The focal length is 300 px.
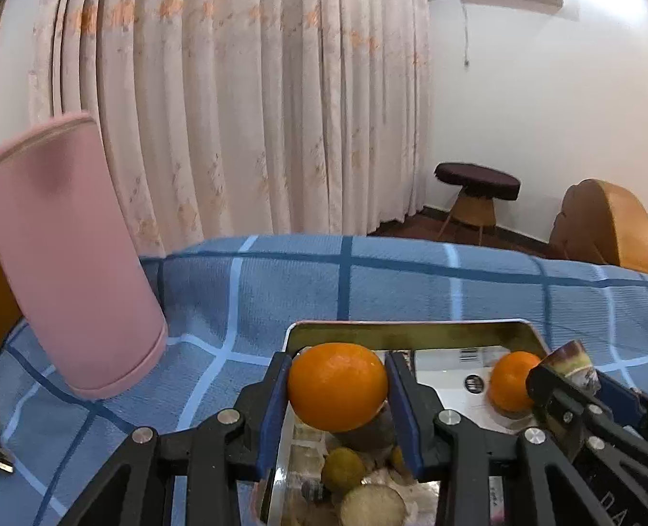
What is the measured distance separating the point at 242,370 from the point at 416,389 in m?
0.18

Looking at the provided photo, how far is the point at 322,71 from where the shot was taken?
113.8 cm

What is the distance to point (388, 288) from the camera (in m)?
0.26

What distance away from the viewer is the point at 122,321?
20.1 cm

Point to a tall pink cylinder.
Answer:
[68,261]

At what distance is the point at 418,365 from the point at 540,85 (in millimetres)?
2465

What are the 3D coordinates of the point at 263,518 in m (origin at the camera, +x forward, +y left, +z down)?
(0.103, 0.032, 0.125)

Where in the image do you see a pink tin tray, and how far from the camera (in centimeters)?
(409, 326), 21.1 centimeters

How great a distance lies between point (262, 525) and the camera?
3.53 inches

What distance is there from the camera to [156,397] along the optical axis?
196 millimetres

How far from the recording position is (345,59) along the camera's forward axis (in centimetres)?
120.3

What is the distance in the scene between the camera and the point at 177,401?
19.4cm

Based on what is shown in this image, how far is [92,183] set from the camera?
16.4cm

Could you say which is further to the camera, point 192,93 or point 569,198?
point 569,198

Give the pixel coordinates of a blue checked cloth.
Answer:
[429, 281]

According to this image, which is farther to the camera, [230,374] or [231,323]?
[231,323]

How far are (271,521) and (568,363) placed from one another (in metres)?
0.18

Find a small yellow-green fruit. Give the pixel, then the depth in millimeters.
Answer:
(341,470), 133 millimeters

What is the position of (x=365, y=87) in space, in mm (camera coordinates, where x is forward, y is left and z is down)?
(1398, -212, -968)

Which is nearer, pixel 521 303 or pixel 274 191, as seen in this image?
pixel 521 303

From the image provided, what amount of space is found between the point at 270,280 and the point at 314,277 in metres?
0.04
